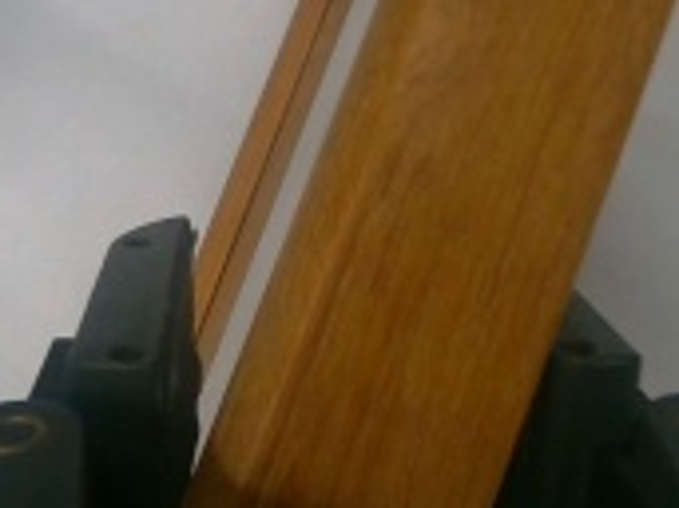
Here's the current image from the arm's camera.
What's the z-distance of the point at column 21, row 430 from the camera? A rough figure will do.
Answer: 3 in
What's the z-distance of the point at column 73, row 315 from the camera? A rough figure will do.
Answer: 8 in
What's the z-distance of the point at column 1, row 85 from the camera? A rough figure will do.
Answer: 8 in
